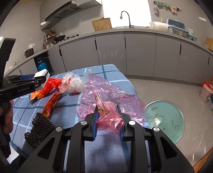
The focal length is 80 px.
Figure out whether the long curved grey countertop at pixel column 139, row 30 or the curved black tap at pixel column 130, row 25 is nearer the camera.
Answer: The long curved grey countertop
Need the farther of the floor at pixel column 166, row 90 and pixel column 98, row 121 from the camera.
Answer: The floor at pixel column 166, row 90
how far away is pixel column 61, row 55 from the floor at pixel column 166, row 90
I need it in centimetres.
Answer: Around 195.0 centimetres
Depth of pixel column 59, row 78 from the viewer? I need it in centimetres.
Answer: Around 44.3 centimetres
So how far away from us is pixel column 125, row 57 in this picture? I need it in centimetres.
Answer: Around 109.9 centimetres
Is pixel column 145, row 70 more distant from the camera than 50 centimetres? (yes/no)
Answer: Yes
